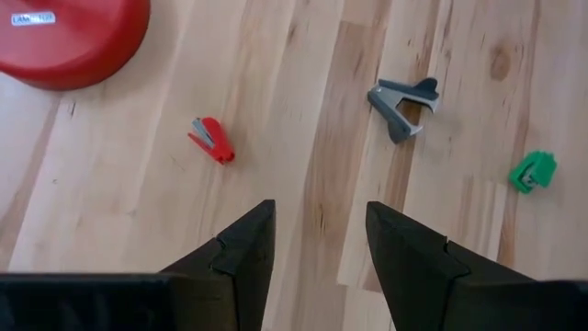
Q: Let me know whether the green stapler seen at (x=534, y=172) exceeds 3 in in width. Answer yes or no.
A: No
Q: depth from camera for the small red stapler seen at (x=213, y=141)
Use inches. Roughly is fine.
A: 10 in
Q: How far apart, point to point, are the small red stapler seen at (x=213, y=141) and the grey stapler remover seen at (x=403, y=97) in inches? Roughly is fine.
A: 6 in
